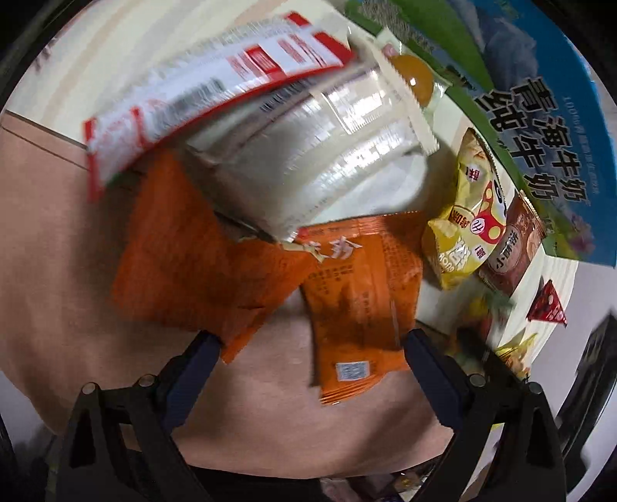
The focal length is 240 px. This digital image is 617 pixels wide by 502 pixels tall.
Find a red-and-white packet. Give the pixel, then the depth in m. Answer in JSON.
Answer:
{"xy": [216, 77], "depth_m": 0.066}

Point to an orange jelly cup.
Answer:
[415,79]

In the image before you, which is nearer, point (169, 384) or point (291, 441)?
point (169, 384)

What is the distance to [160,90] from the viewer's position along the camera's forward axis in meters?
0.061

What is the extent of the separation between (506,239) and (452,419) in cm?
15.4

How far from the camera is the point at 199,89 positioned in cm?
6.6

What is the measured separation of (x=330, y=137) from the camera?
88 millimetres

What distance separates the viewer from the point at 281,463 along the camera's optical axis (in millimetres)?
142

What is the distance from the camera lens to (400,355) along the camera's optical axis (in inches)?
5.00

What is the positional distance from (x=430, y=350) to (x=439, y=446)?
0.269 metres

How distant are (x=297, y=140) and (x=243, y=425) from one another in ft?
0.549

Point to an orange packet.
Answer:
(359, 309)

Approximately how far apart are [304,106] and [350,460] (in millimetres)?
262

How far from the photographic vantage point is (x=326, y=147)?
0.295 feet

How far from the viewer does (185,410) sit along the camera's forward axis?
0.218ft

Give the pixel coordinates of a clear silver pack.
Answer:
(320,155)

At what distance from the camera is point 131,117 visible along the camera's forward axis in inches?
2.36

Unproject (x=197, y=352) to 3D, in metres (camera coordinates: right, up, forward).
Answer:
(-0.046, -0.037, 0.084)

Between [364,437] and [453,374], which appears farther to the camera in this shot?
[364,437]

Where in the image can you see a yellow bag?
[467,220]

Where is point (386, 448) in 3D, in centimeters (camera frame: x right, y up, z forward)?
(7.5, -18.2, 17.0)

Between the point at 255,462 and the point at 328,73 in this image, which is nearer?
the point at 328,73
